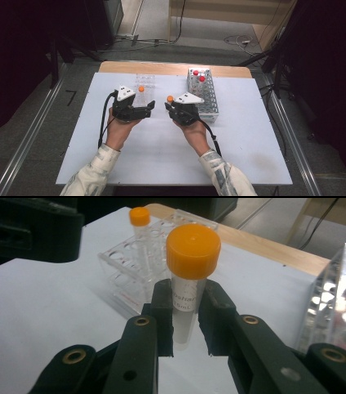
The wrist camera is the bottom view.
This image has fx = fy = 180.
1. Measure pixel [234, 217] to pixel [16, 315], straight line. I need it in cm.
~204.4 cm
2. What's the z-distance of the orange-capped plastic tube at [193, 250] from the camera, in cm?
~5.7 cm
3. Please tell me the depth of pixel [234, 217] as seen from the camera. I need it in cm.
~187.8 cm
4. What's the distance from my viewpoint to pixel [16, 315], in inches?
~9.6 in
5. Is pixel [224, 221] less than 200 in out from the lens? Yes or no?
Yes
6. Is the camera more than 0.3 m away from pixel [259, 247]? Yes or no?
Yes
